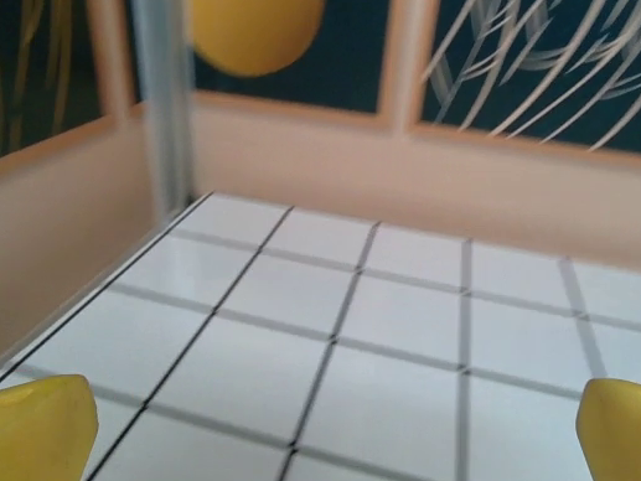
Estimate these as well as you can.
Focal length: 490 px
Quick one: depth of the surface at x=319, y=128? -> ~21.3 inches
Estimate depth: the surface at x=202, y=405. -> ~12.6 inches
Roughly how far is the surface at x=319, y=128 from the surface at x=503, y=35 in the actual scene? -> ~8.2 inches
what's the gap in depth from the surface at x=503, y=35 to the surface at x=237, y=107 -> ~4.1 inches
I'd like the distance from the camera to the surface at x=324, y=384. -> ~13.5 inches
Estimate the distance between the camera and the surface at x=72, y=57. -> ~16.5 inches
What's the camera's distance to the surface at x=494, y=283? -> ~18.2 inches
